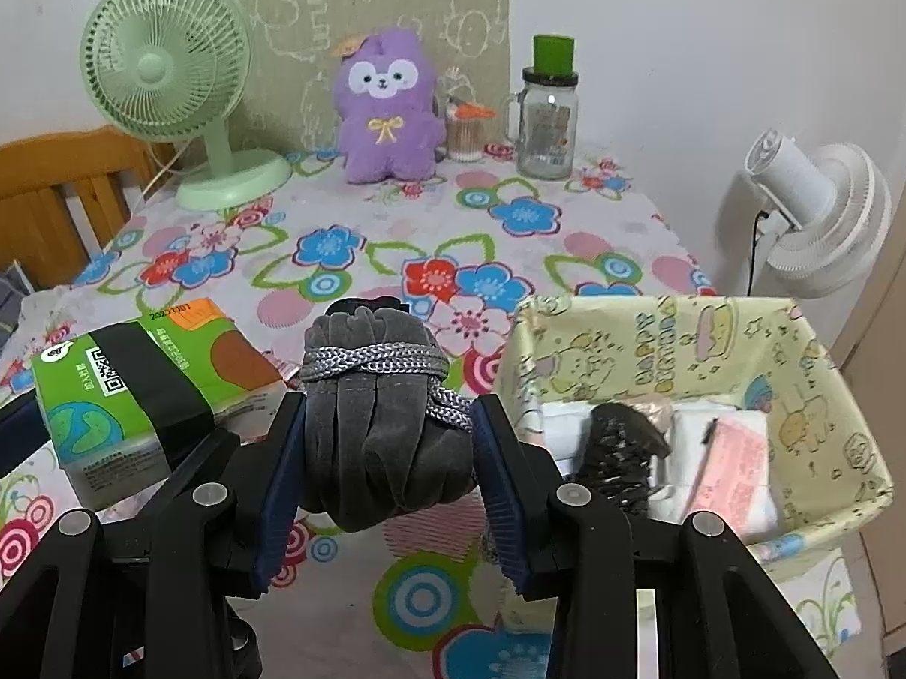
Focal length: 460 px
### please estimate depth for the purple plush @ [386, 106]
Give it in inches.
21.6 in

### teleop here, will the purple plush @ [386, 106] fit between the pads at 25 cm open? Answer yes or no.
yes

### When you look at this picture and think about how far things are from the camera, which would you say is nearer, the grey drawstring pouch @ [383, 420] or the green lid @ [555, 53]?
the grey drawstring pouch

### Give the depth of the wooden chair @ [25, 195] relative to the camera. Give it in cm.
72.8 cm

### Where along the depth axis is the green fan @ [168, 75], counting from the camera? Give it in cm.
42.3 cm

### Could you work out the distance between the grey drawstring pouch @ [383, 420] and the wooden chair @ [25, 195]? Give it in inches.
39.6 in

